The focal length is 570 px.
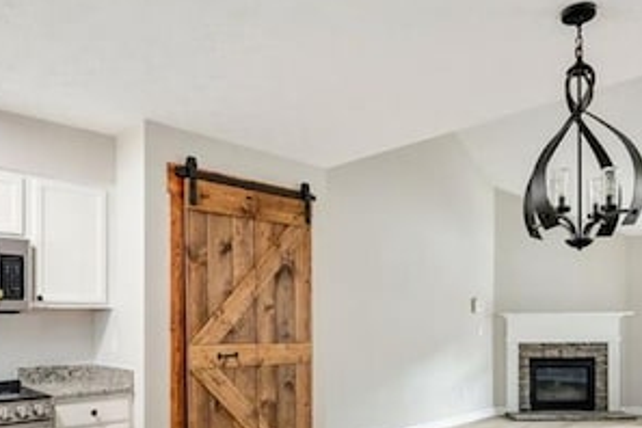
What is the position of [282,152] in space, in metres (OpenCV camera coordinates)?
(-0.26, -0.40, 4.22)

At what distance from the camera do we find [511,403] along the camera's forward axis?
24.2 ft

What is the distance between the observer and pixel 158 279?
351cm

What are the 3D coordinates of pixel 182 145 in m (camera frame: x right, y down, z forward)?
(-0.86, -0.39, 3.78)

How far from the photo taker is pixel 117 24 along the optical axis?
2.59 m

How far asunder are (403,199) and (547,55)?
11.8 ft

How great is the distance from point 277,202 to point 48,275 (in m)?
1.56

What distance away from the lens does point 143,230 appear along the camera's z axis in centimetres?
352

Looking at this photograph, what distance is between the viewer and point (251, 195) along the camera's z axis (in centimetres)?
404

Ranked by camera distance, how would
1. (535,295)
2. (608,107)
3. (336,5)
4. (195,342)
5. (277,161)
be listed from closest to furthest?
(336,5) → (195,342) → (277,161) → (608,107) → (535,295)

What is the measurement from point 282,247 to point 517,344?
4701mm

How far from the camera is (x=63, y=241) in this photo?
3.57 meters

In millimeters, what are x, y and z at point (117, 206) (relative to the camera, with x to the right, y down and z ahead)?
(-1290, -15, 3805)

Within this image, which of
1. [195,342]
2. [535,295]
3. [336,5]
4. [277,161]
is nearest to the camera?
[336,5]

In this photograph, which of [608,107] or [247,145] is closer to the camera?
[247,145]

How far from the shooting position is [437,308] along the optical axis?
21.7 feet

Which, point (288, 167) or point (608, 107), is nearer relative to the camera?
point (288, 167)

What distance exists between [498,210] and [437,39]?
5.70m

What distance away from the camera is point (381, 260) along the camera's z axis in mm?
5992

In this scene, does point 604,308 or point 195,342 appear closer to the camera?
point 195,342

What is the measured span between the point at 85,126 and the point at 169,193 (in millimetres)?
667

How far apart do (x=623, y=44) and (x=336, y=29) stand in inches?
50.7

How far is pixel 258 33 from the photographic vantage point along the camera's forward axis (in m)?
2.64
